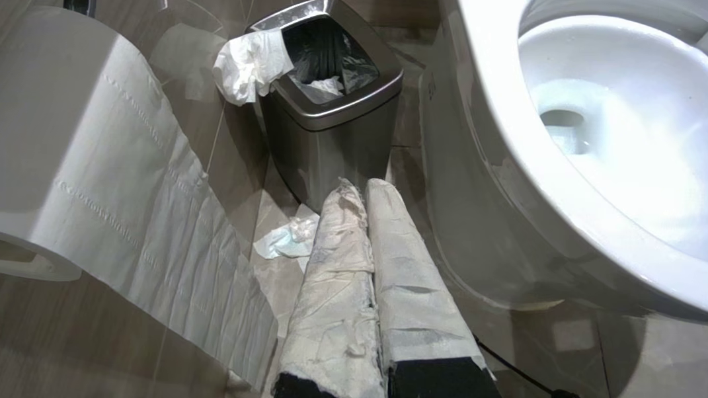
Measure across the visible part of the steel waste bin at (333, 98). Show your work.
Actual span ≈ 30.5 cm
Edge pixels: (307, 1), (356, 184)
Span in the image = √((356 - 307)² + (184 - 1)²) = 189 px
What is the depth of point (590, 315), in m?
0.752
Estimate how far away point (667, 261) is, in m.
0.339
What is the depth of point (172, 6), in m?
0.450
